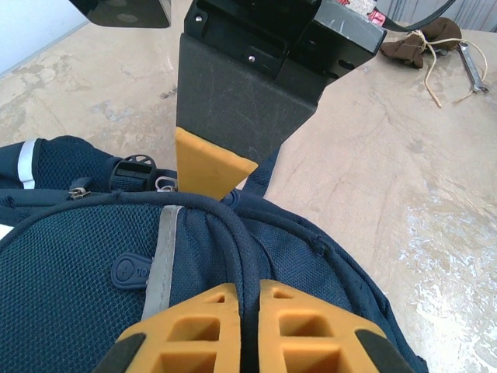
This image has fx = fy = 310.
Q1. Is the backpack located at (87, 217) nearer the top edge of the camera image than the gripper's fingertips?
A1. Yes

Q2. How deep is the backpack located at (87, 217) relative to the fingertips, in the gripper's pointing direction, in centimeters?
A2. 5 centimeters

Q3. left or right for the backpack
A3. Left

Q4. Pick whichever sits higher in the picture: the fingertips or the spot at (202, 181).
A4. The spot at (202, 181)

